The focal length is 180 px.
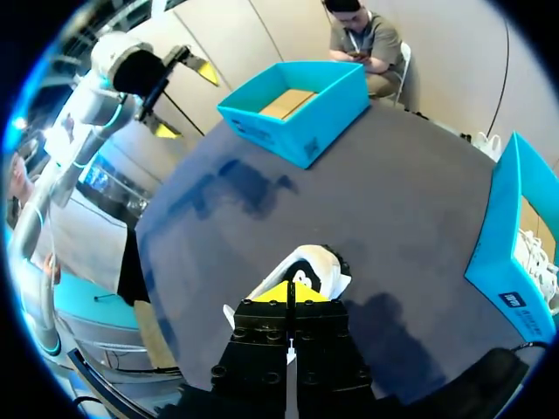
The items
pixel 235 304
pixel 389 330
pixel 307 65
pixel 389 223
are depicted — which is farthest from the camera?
pixel 307 65

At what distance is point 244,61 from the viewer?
1.517m

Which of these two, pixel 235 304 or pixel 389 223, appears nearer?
pixel 389 223

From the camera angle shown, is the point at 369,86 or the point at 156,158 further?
the point at 156,158

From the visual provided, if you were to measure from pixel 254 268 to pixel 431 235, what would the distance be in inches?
13.90

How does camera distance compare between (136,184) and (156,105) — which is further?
(136,184)

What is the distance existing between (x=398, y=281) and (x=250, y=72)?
2374 millimetres

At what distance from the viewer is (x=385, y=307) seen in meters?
0.247

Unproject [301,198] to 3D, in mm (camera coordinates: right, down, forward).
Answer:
(21, -34, 392)

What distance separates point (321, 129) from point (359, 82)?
7.19 inches

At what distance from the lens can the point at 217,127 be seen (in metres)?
0.717

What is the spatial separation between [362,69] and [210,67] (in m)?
0.376

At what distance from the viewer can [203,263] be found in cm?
41.7

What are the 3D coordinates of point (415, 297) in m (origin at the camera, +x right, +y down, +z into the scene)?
(0.205, 0.137, 0.233)

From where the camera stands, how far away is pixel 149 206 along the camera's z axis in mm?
685

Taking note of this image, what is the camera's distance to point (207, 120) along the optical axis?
1611mm

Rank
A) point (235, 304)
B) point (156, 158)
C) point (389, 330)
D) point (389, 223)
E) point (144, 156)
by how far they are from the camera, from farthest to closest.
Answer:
point (156, 158) → point (144, 156) → point (235, 304) → point (389, 223) → point (389, 330)

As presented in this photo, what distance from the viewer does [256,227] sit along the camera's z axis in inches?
15.89

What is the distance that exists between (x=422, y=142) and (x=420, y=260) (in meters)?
0.283

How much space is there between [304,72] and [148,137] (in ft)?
5.345

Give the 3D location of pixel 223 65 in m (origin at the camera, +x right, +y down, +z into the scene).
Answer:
(-0.752, -1.625, 1.411)

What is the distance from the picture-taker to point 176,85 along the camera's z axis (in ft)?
3.777

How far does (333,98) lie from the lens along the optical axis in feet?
1.107
